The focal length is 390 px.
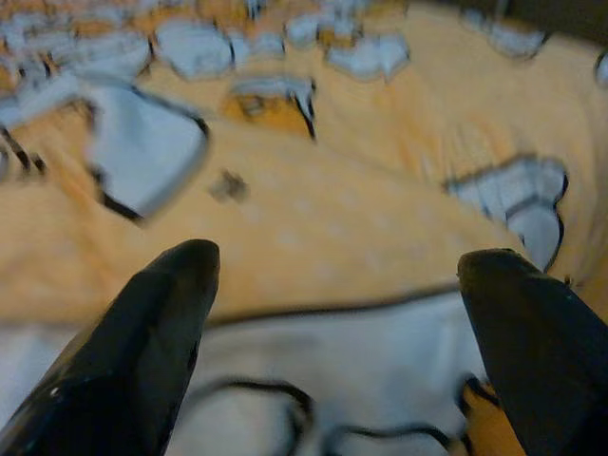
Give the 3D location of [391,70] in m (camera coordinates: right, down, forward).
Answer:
(0.110, -0.205, 0.504)

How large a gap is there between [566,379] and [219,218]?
198 millimetres

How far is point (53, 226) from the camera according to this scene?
0.247m

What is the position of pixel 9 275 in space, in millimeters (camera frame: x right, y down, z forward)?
(-181, 30, 234)

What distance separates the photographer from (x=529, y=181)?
386 millimetres

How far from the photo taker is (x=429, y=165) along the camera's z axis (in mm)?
361

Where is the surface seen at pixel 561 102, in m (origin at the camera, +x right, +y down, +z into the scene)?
(0.316, -0.155, 0.477)

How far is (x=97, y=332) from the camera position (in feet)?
0.204

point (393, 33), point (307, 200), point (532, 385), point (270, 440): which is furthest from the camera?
point (393, 33)

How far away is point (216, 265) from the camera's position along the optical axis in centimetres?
10.6

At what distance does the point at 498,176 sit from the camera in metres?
0.373

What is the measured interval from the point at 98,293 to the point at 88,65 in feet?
1.500

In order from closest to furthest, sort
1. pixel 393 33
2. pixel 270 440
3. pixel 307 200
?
pixel 270 440 → pixel 307 200 → pixel 393 33

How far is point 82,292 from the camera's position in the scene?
0.222 metres

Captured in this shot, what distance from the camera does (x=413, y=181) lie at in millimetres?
289

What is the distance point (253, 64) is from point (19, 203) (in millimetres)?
340

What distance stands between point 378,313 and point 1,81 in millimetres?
573

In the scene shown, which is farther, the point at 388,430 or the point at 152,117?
the point at 152,117

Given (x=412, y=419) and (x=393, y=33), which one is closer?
(x=412, y=419)

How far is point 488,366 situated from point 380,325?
0.448 feet

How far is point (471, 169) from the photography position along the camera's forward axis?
367 millimetres

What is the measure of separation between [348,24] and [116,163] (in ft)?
1.793

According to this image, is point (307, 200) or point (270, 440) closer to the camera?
point (270, 440)
